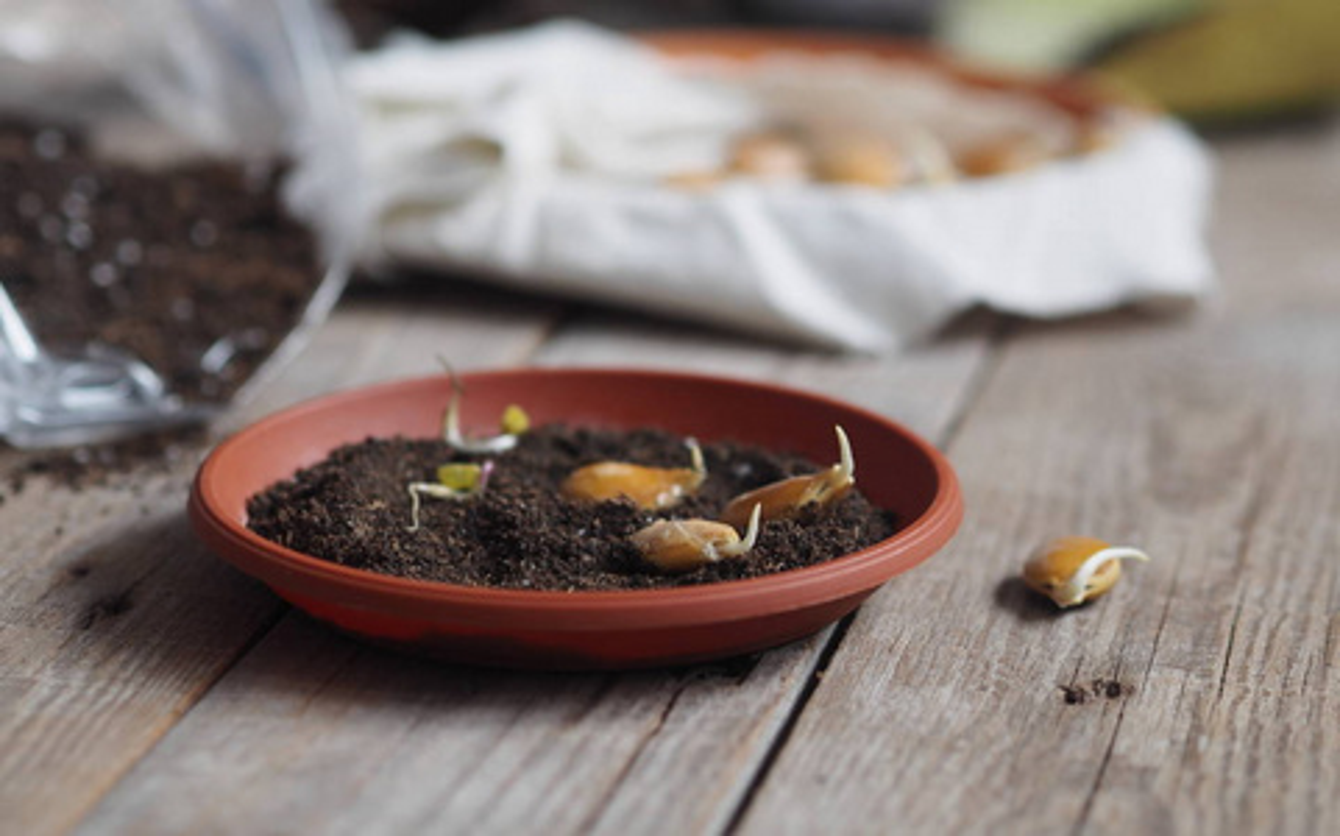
**Okay, and how long is the terracotta saucer located at (580, 614)? Roughly is fine. Don't use digits.**
Thirteen centimetres

**Which is nearer to the camera, would you say: the white fabric cloth or the terracotta saucer located at (580, 614)?**
The terracotta saucer

